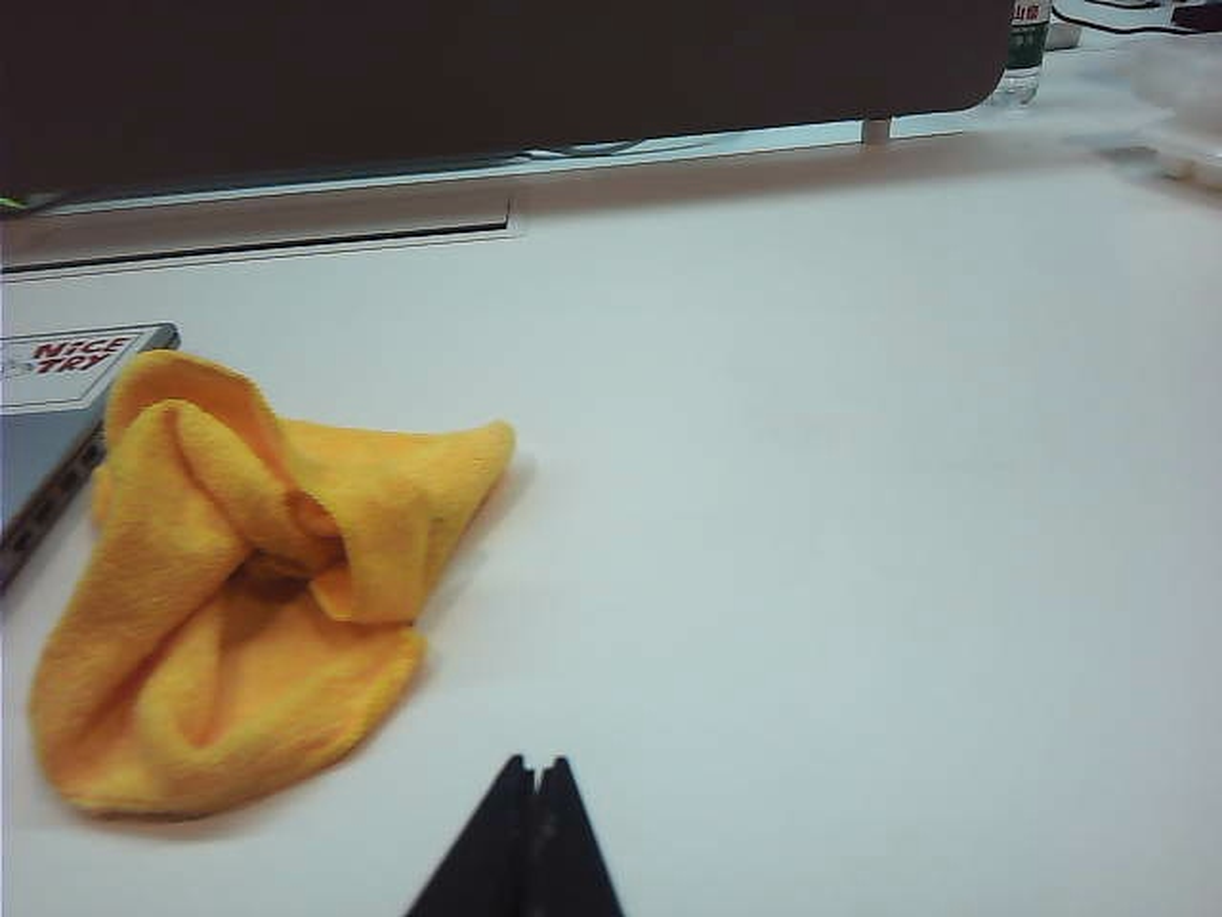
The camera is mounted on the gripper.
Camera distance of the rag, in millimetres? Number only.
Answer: 306
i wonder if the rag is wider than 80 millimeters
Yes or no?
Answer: Yes
